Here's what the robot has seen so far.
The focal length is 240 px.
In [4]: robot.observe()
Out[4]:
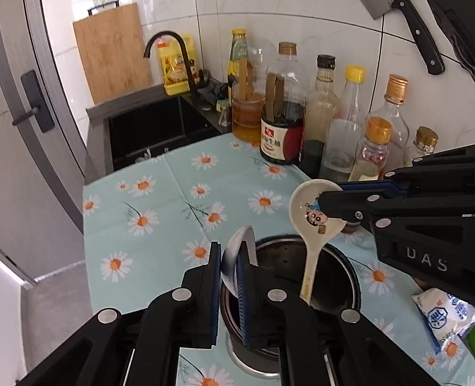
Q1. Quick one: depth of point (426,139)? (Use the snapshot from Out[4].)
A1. Its depth is about 23.4 centimetres.

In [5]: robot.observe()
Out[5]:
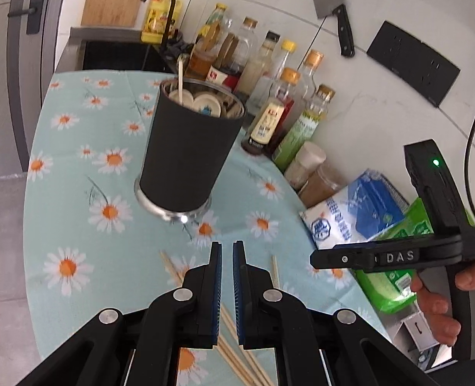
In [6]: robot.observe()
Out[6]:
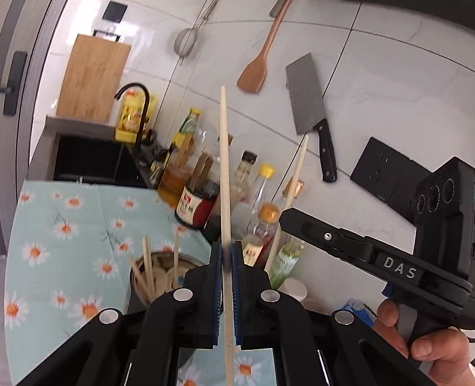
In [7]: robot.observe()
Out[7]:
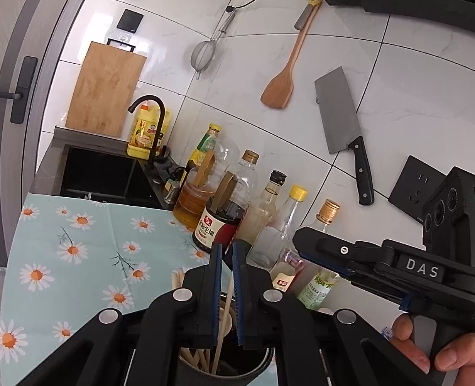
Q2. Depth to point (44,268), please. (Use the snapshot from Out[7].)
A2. 28.4 centimetres or so.

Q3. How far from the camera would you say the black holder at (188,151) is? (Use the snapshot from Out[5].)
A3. The depth is 24.9 centimetres.

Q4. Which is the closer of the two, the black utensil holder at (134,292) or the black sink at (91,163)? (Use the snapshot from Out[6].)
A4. Should be the black utensil holder.

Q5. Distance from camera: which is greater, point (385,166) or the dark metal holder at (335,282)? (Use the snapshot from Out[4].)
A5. Point (385,166) is further away.

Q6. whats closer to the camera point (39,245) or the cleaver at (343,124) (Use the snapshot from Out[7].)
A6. Point (39,245), it seems.

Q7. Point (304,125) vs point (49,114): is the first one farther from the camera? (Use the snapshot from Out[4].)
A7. no

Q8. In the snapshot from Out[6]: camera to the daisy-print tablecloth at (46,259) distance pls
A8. The daisy-print tablecloth at (46,259) sits about 31.4 centimetres away.

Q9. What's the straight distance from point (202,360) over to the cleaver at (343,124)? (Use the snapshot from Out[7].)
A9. Just about 45.1 centimetres.

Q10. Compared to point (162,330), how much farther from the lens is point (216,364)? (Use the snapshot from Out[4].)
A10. About 18.5 centimetres further away.

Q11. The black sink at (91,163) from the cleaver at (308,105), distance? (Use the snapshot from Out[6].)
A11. Roughly 89.9 centimetres in a straight line.

